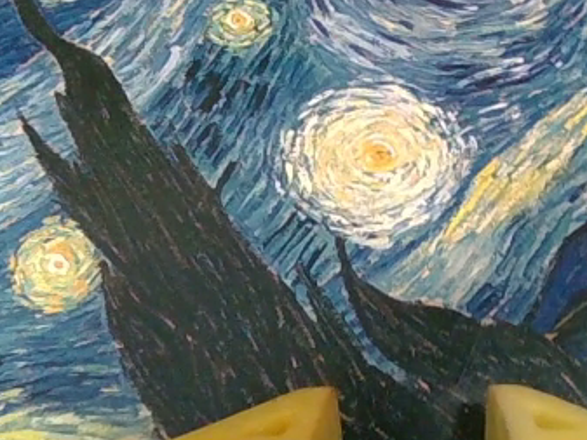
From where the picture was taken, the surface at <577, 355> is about 9.8 centimeters away.
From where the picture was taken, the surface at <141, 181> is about 12.0 centimeters away.
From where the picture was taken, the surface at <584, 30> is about 12.5 centimeters away.
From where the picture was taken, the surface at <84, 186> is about 12.1 centimeters away.
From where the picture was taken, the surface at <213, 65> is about 13.0 centimeters away.
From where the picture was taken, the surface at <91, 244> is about 11.5 centimeters away.
